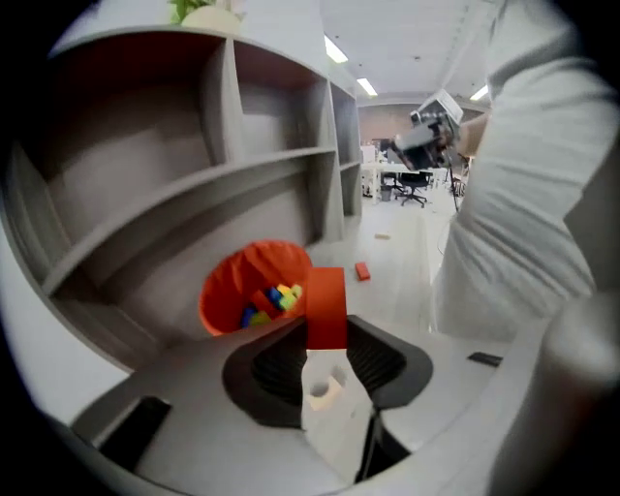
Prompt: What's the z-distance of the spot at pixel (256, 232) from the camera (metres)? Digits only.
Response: 0.375

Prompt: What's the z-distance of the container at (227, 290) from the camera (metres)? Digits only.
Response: 0.227

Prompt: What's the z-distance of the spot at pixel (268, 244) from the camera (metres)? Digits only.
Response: 0.264

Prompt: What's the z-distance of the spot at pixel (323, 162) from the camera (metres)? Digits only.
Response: 0.443

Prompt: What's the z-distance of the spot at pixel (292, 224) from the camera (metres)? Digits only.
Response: 0.499

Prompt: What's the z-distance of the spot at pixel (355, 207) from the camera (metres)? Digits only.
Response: 0.756

